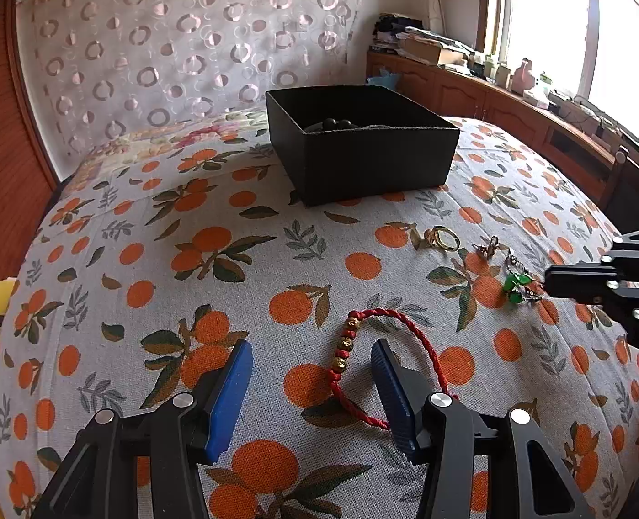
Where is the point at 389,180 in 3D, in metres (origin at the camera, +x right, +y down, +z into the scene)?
(0.052, -0.060, 0.201)

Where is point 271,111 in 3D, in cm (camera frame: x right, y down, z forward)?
(-4.2, -13.4, 22.6)

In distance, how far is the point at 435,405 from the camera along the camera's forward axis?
0.069m

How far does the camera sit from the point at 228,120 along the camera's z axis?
41.87 inches

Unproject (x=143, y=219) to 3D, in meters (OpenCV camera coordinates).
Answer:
(-0.142, -0.034, 0.194)

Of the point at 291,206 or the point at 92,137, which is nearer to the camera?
the point at 291,206

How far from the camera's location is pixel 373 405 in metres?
0.108

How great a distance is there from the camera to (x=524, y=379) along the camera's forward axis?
0.363 feet

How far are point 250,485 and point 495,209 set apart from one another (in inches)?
10.25

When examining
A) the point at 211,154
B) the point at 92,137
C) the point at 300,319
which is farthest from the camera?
the point at 92,137

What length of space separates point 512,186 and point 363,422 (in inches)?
10.92

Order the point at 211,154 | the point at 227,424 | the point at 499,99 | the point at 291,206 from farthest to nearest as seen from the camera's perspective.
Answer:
1. the point at 499,99
2. the point at 211,154
3. the point at 291,206
4. the point at 227,424

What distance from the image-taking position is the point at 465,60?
1282mm

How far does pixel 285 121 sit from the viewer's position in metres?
0.189

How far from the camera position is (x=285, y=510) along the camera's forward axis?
76 mm

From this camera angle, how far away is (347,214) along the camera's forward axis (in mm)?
194

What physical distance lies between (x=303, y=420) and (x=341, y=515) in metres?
0.046

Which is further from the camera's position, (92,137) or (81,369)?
(92,137)

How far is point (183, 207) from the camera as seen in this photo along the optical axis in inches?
7.95

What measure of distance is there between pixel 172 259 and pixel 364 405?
0.143m

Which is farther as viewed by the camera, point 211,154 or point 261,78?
point 261,78

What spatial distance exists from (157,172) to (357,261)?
0.226 m

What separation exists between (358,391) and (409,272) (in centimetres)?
7.8
